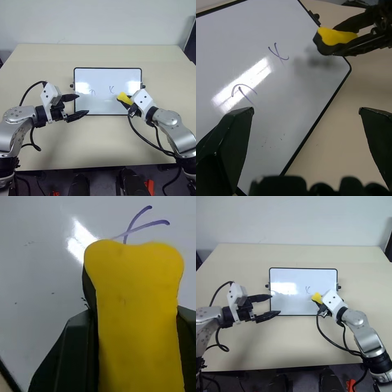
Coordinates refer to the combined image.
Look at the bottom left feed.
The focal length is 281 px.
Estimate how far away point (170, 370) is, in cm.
8.2
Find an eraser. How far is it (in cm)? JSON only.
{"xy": [138, 336], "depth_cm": 8.3}
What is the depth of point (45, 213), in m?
0.176
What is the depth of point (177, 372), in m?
0.082
